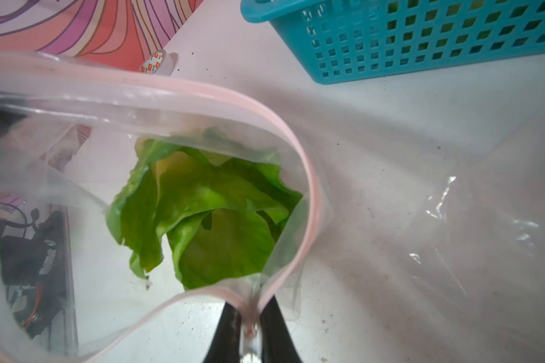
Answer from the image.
**Question:** left or right of the gripper, the bag at <57, 274>?
(a) left (b) right
**Answer:** a

**Question:** how far in front of the tool tip is the bag at <57, 274>, along the approach
(a) 9.7 centimetres (b) 3.7 centimetres (c) 6.0 centimetres (d) 15.7 centimetres
**Answer:** d

